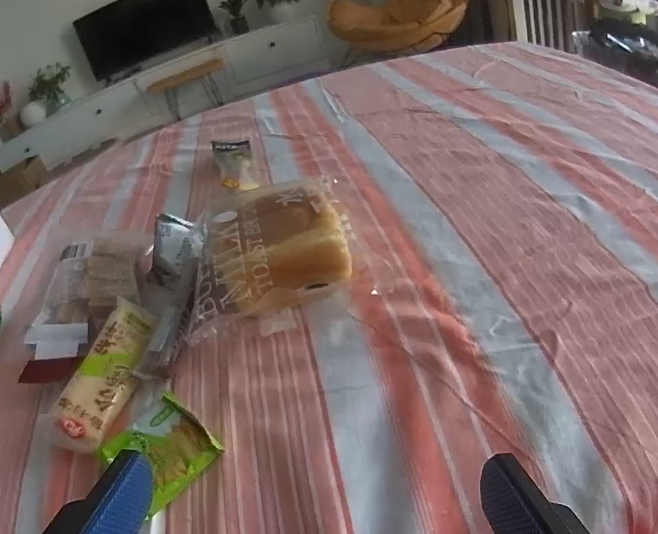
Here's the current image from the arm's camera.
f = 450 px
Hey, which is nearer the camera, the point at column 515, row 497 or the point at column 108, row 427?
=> The point at column 515, row 497
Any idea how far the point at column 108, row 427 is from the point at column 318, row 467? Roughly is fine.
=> 0.12 meters
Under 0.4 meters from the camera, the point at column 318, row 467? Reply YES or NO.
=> YES
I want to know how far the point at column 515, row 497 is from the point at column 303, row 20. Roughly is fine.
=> 3.00 meters
